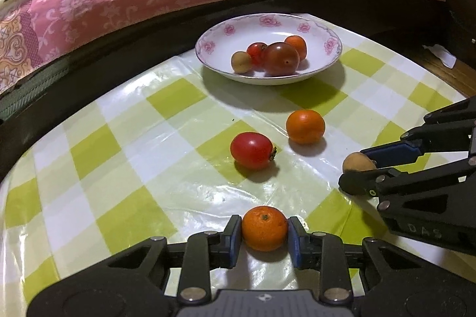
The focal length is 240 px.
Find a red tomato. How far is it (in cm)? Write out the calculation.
Pixel: (254, 151)
Opposite edges: (232, 140), (272, 160)
Apparent size = √((272 - 232)² + (160 - 140)²) = 45 px
Actual size ≈ 3.4 cm
Depth = focal length · actual size / apparent size = 240 · 3.4 / 45 = 18.1 cm
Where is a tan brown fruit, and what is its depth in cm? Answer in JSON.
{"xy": [357, 161], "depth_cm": 17.2}
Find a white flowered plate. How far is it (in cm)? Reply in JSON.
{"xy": [232, 35], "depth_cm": 31.5}
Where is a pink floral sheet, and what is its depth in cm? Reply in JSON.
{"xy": [97, 6], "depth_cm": 20.0}
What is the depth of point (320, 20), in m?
0.376
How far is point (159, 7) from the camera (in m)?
0.256
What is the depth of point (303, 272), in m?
0.147
